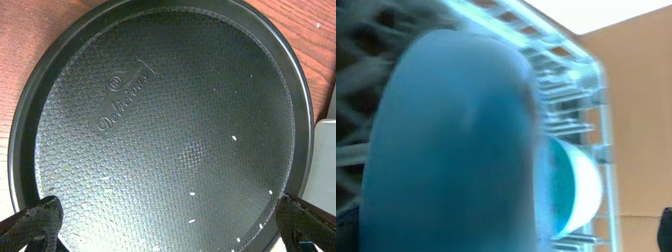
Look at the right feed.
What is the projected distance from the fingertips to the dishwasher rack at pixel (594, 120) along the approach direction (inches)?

14.8in

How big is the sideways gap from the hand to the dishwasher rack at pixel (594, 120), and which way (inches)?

5.2in right

